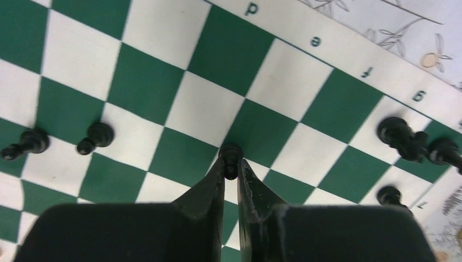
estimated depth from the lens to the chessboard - 13.3 centimetres
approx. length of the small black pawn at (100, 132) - 2.1 centimetres
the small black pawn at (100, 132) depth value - 14.1 centimetres
